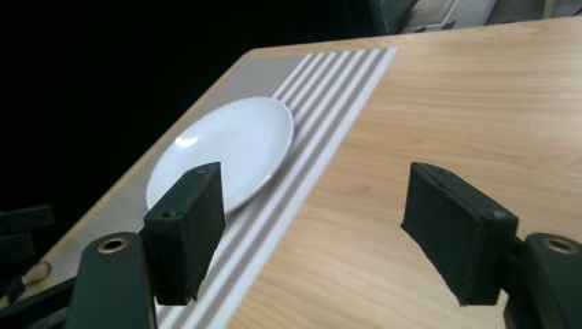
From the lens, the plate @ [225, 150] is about 38.7 cm away.
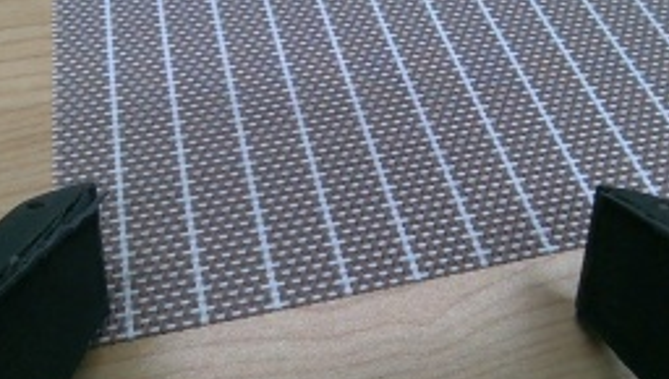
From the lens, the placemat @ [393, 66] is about 13.1 cm away.
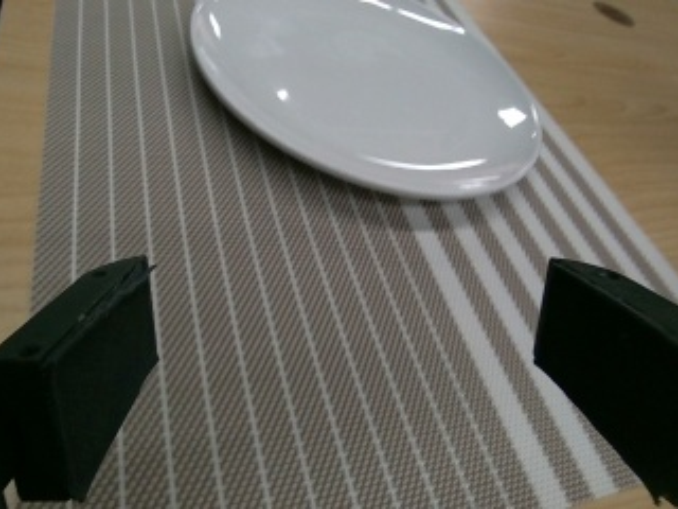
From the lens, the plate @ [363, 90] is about 26.7 cm away.
